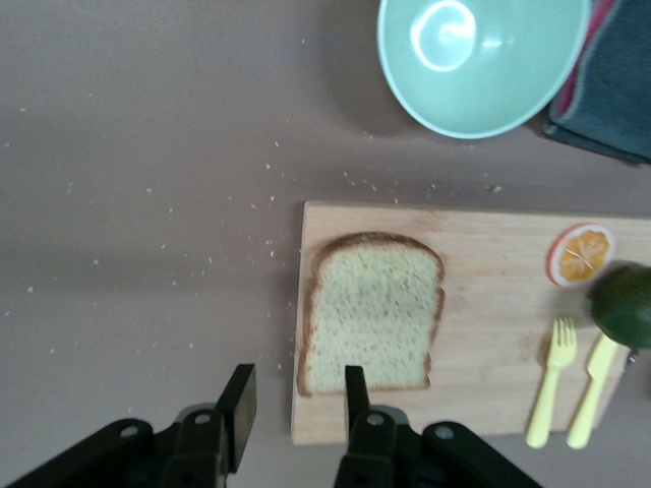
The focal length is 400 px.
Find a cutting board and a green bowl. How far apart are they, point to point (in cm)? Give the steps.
Cutting board: pixel (502, 304), depth ≈ 33.8 cm
Green bowl: pixel (473, 66), depth ≈ 25.8 cm
Offset in the image plane ≈ 17.8 cm
Depth offset = 33.8 - 25.8 = 8.0 cm
Straight-line distance = √(offset in the image plane² + depth offset²) = √(17.8² + 8.0²) = 19.5 cm
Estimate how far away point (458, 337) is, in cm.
34.7
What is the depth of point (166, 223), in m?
0.29
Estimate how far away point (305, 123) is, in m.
0.27
